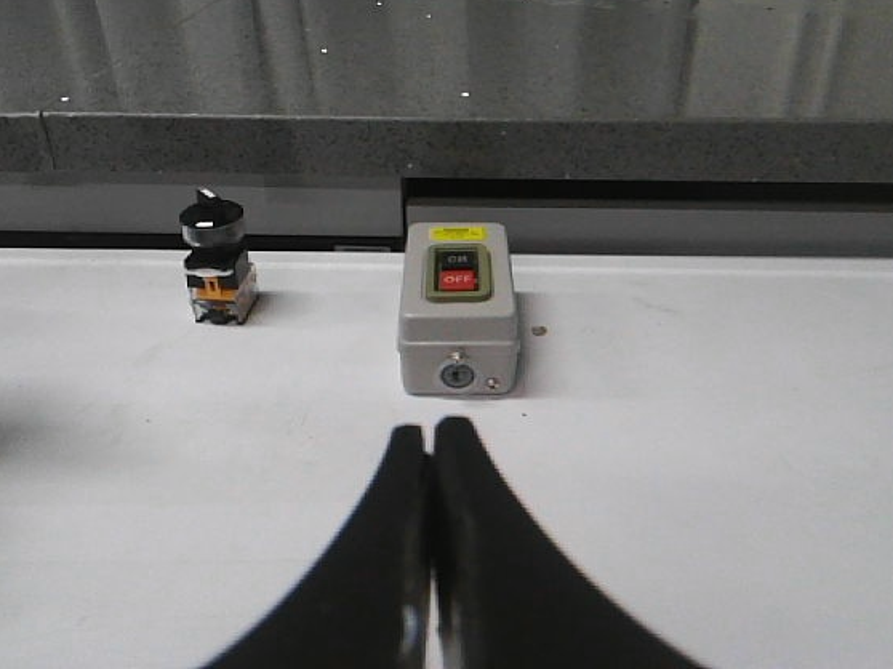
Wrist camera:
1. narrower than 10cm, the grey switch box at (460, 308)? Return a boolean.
true
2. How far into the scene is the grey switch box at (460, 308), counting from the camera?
approx. 37.6cm
